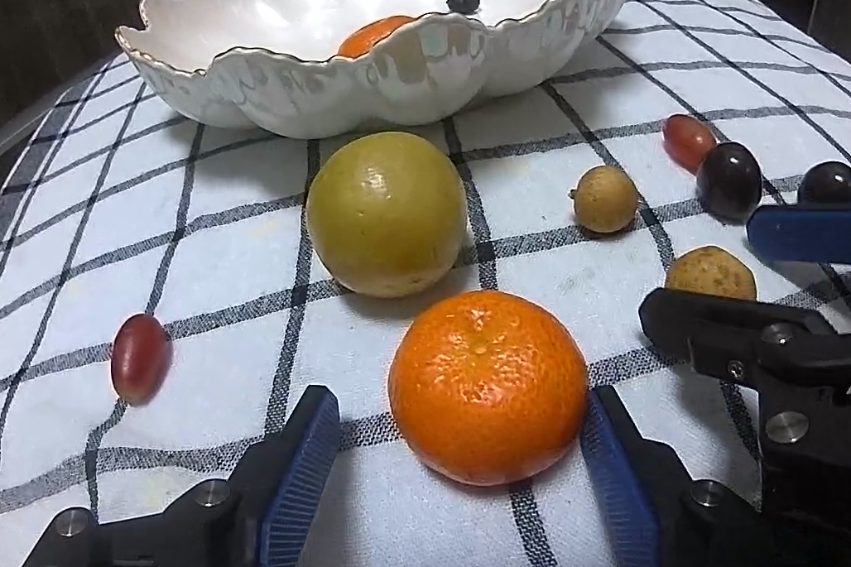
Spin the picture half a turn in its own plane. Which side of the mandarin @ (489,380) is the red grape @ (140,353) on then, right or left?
Right.
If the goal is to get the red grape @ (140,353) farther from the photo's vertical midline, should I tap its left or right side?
Right.
